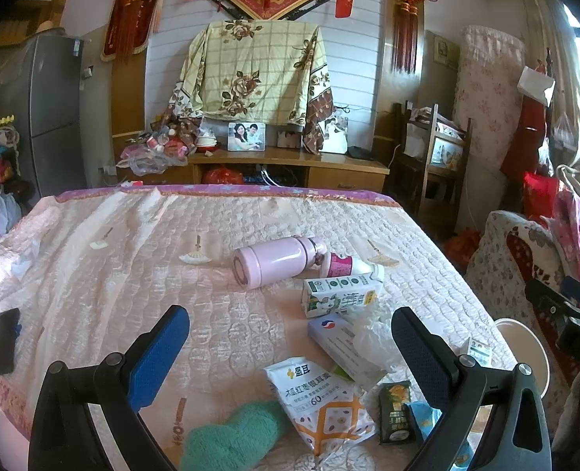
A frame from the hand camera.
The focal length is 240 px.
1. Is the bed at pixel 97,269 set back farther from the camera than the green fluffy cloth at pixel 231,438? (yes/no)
Yes
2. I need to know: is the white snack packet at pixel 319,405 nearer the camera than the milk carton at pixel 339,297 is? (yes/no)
Yes
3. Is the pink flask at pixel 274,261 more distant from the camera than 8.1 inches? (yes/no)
Yes
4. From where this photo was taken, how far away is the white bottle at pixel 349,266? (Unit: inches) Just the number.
15.2
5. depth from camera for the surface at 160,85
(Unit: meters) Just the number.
1.329
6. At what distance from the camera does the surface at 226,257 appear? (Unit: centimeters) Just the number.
45.1
